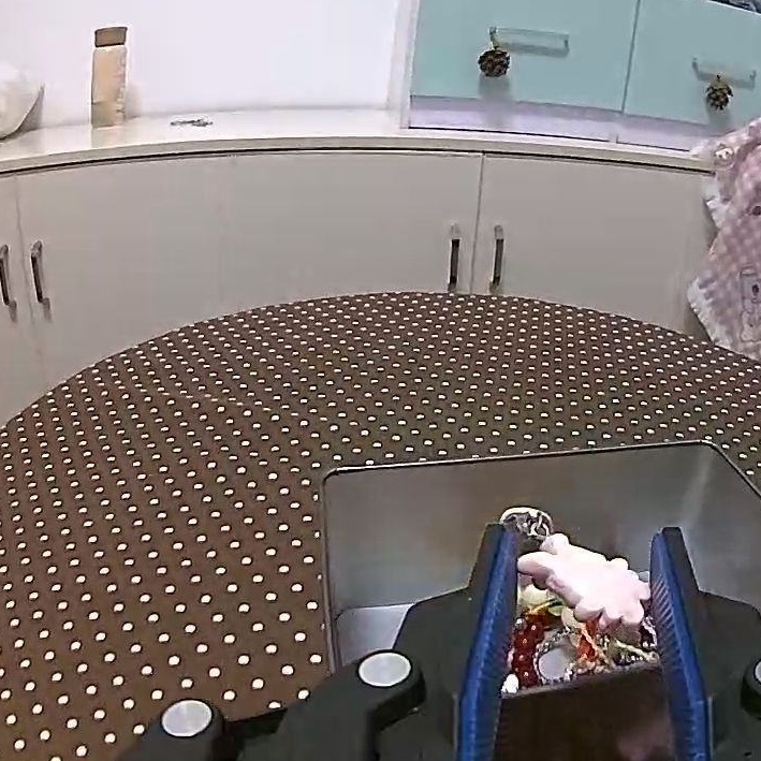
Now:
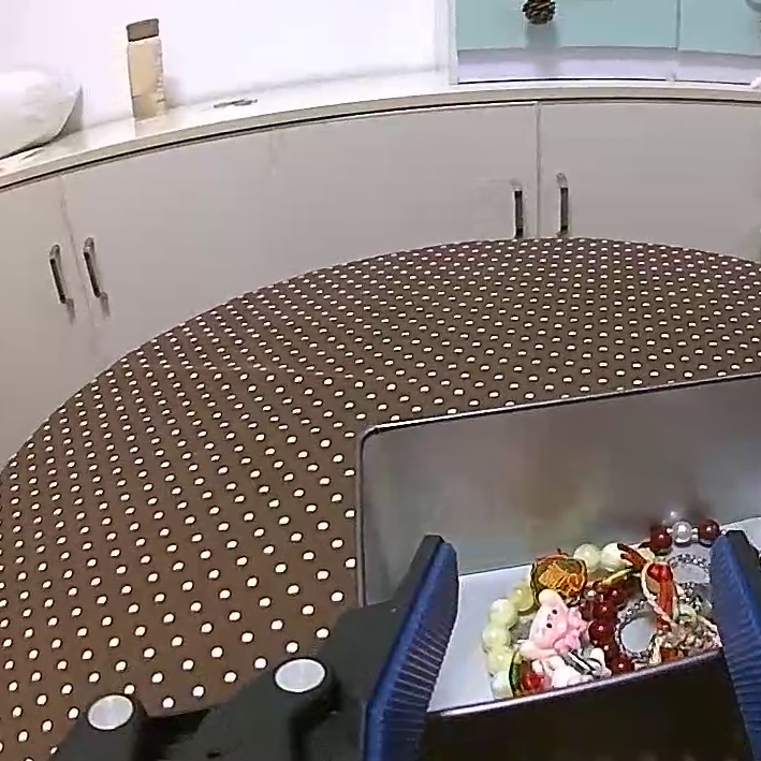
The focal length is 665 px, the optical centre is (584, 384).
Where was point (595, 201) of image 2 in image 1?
[529, 255]
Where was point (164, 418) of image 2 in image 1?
[119, 438]
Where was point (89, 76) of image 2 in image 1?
[53, 76]
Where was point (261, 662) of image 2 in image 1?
[215, 671]
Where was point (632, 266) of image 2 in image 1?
[561, 329]
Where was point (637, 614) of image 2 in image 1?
[553, 645]
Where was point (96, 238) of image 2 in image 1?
[45, 243]
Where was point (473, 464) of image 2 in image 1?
[416, 507]
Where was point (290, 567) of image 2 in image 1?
[241, 587]
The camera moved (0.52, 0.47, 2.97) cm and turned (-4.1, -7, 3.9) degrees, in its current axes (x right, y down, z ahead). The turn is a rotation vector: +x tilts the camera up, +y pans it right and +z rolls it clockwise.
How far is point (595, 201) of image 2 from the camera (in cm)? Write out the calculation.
Match in image 1: (529, 255)
Lens distortion: small
Without the rotation = (529, 255) rotated by (4.1, 7, -3.9) degrees = (600, 207)
Shift in y = 207 - 201 = 6 px, too small to triangulate
Depth: about 99.5 cm
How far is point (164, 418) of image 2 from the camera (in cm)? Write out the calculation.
Match in image 1: (119, 438)
Lens distortion: too large to triangulate
Depth: about 28.4 cm
